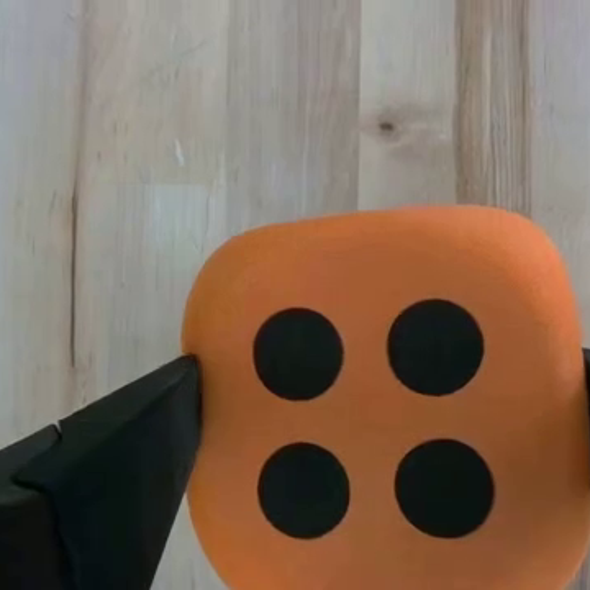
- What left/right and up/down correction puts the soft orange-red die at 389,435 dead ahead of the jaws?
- Left 3 mm, down 1 mm
